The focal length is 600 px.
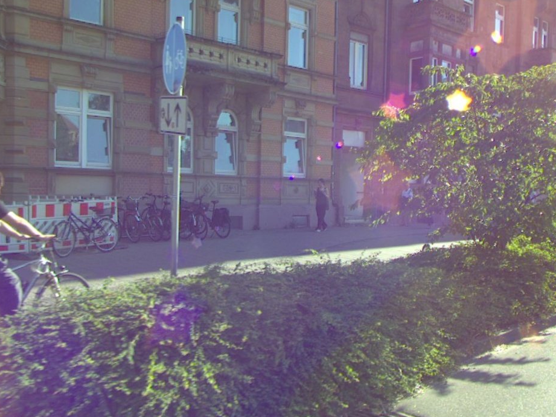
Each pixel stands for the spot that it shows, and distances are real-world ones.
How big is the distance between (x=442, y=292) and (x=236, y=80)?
42.6 feet

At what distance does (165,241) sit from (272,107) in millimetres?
7380

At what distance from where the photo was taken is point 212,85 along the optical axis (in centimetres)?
1783

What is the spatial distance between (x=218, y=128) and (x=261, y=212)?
3.04 m

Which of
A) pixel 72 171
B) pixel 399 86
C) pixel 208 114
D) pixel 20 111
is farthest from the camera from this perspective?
pixel 399 86

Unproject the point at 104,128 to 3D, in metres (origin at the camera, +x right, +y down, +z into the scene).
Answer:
(-4.81, -2.12, 16.28)

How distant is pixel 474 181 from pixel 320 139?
13.1 meters

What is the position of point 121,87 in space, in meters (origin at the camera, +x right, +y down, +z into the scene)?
(-4.27, -3.15, 15.99)

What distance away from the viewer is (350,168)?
24.6 metres

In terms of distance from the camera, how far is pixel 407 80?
24.8 m

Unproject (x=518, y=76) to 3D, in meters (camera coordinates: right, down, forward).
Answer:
(3.55, -1.89, 9.19)

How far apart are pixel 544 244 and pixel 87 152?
11086mm

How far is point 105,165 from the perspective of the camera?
16.0 metres

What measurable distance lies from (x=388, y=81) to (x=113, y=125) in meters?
12.3

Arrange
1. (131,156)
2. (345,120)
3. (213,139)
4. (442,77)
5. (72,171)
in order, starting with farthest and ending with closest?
(345,120)
(213,139)
(131,156)
(72,171)
(442,77)

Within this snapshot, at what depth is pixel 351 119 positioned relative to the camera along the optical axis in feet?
75.1

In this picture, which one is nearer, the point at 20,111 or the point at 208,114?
the point at 20,111

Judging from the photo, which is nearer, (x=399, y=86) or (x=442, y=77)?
(x=442, y=77)

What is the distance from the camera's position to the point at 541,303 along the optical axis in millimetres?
7497

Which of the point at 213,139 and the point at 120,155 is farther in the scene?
the point at 213,139

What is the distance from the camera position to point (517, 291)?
7.65 metres

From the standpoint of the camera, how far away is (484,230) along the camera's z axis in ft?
30.7

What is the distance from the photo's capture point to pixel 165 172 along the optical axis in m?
17.2
